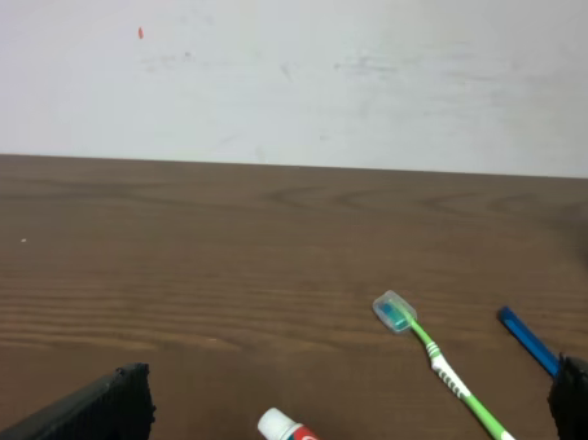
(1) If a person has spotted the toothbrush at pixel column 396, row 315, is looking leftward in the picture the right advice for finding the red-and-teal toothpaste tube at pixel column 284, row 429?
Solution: yes
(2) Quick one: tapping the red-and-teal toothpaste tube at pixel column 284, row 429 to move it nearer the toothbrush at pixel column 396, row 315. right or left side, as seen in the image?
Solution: left
